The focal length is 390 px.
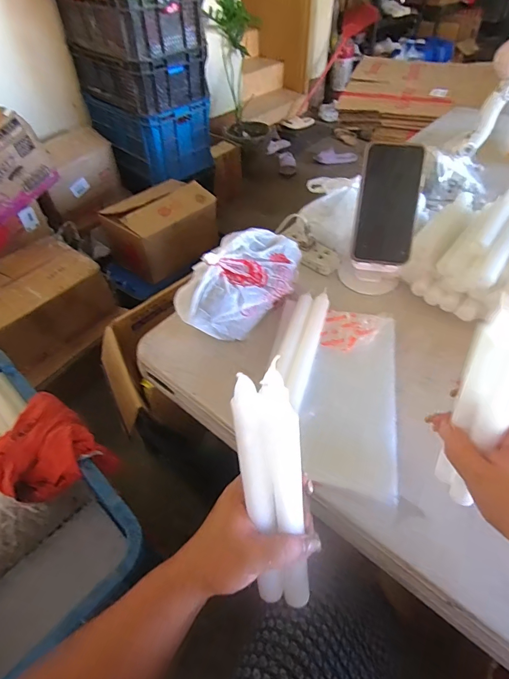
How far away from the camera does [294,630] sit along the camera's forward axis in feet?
1.493

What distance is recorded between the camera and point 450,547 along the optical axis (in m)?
0.353

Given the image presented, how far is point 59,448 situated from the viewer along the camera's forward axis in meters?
0.582

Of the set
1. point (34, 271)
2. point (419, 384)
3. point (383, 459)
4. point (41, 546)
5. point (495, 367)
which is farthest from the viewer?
point (34, 271)

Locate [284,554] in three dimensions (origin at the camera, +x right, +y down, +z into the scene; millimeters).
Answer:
(22, 158, 283)

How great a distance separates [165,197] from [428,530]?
56.16 inches

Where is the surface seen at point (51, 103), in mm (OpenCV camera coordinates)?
(-921, -1071, 1750)

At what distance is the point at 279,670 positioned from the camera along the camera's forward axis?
422 mm

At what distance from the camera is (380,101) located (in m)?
1.421

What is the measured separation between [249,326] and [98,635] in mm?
351

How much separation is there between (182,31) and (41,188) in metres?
0.788

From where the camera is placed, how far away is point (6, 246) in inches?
54.23

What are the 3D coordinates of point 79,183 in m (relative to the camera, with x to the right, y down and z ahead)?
(-0.727, -0.650, 1.606)

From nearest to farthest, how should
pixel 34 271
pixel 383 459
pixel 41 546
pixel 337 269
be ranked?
1. pixel 383 459
2. pixel 337 269
3. pixel 41 546
4. pixel 34 271

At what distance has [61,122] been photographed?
182.7 centimetres

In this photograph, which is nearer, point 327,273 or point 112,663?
point 112,663

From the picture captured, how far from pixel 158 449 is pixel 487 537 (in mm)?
852

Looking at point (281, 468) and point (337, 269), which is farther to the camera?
point (337, 269)

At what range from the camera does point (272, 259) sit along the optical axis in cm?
53.3

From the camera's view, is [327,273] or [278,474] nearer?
[278,474]

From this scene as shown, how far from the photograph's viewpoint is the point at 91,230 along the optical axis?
1760 millimetres

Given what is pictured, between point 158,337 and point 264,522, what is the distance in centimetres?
31.9

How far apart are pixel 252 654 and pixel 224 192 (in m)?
2.029
